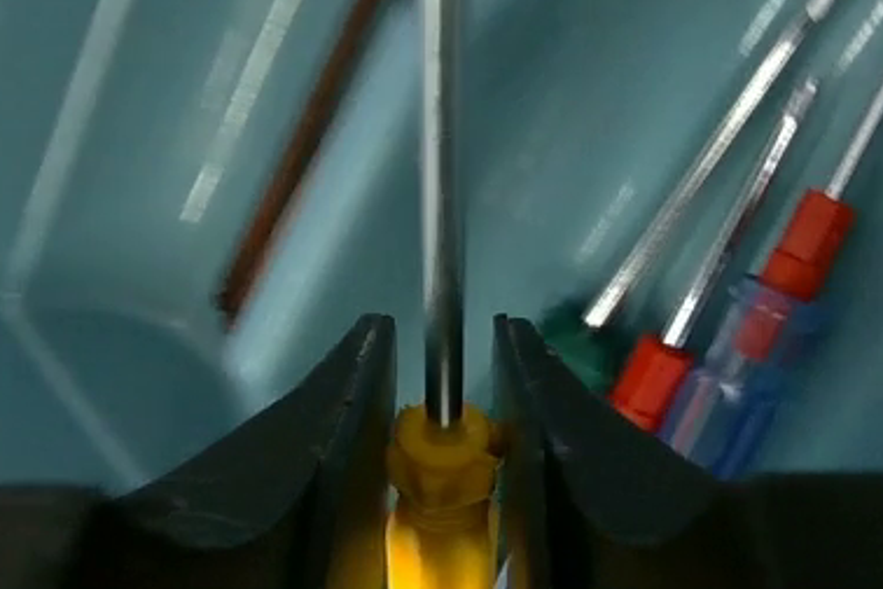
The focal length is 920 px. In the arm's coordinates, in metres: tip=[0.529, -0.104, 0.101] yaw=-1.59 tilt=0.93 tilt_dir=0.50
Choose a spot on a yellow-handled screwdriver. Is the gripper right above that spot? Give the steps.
Yellow-handled screwdriver: at (440, 587)
Going straight down, the gripper lands at: (636, 274)
Offset right in the picture ~ 0.016 m, ignoring height (the point only appears left of the landing spot because of the viewpoint)
Offset up in the picture ~ -0.028 m
Picture right, in the arm's axes = (cos(yaw), sin(yaw)) = (cos(-1.59), sin(-1.59)) = (-0.019, -1.000)
Picture up, in the arm's axes = (-sin(yaw), cos(yaw)) = (1.000, -0.019)
Move = offset right * picture right + offset up * picture up = 0.016 * (-0.019, -1.000) + (-0.028) * (1.000, -0.019) = (-0.028, -0.015) m
New position = tip + move = (0.529, -0.104) + (-0.028, -0.015) = (0.501, -0.119) m
Distance to move = sqrt((-0.028)**2 + (-0.015)**2) = 0.032 m
Lined up (within 0.02 m)? 0.032 >= 0.02, so no
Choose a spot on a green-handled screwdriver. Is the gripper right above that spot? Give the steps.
Green-handled screwdriver: at (580, 330)
Going straight down, the gripper lands at: (636, 274)
Offset right in the picture ~ -0.014 m
Offset up in the picture ~ -0.014 m
Picture right, in the arm's axes = (cos(yaw), sin(yaw)) = (cos(-1.59), sin(-1.59)) = (-0.019, -1.000)
Picture up, in the arm's axes = (-sin(yaw), cos(yaw)) = (1.000, -0.019)
Move = offset right * picture right + offset up * picture up = -0.014 * (-0.019, -1.000) + (-0.014) * (1.000, -0.019) = (-0.014, 0.014) m
New position = tip + move = (0.529, -0.104) + (-0.014, 0.014) = (0.515, -0.090) m
Distance to move = sqrt((-0.014)**2 + 0.014**2) = 0.01980 m
Lined up (within 0.02 m)? 0.01980 < 0.02, so yes
